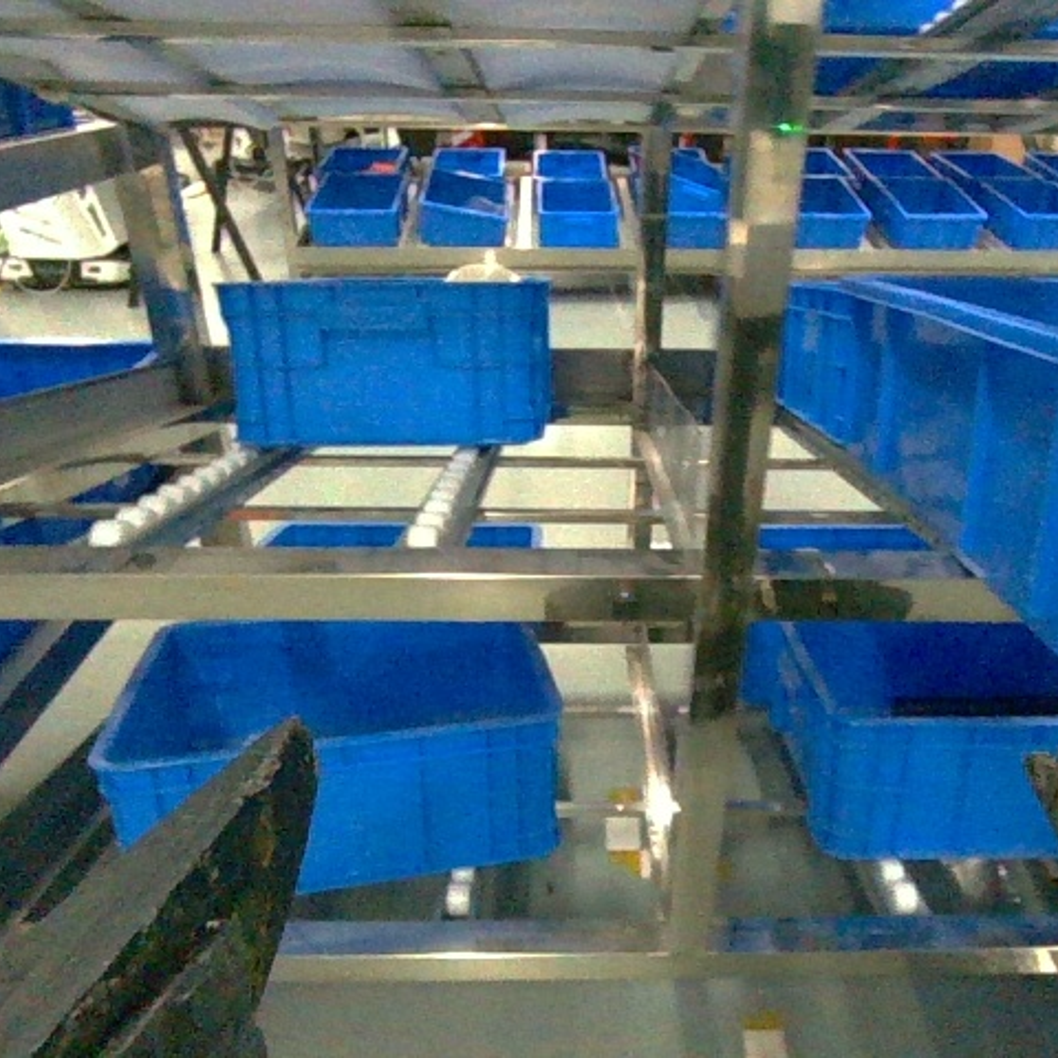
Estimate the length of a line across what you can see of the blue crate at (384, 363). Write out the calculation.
Actual size: about 16.0 cm
Opposite edges: (384, 278), (384, 444)
Size in pixels = 444 - 278 = 166 px
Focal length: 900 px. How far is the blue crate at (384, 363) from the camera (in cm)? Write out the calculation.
Depth = focal length * actual size / size in pixels = 900 * 16.0 / 166 = 86.7 cm
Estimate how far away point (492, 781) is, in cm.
87.3
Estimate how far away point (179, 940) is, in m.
0.073
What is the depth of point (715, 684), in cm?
67.2
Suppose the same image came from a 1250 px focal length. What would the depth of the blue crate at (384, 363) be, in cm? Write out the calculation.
Depth = focal length * actual size / size in pixels = 1250 * 16.0 / 166 = 120.5 cm
